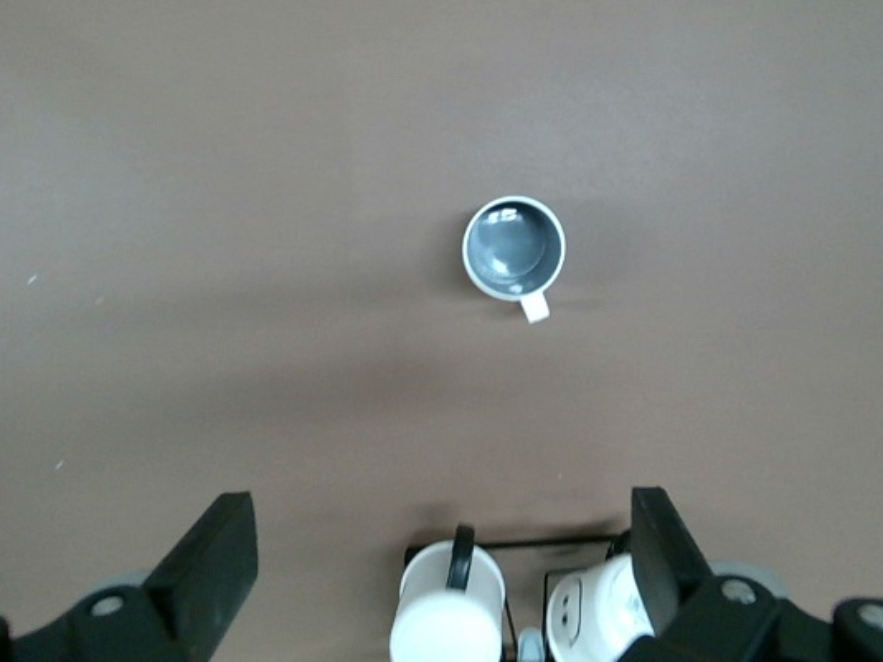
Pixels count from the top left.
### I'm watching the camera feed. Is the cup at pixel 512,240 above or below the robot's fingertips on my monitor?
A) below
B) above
B) above

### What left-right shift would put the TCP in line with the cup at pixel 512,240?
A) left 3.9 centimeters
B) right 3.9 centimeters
B) right 3.9 centimeters

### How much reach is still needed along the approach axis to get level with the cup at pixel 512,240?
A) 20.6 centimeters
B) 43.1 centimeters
B) 43.1 centimeters

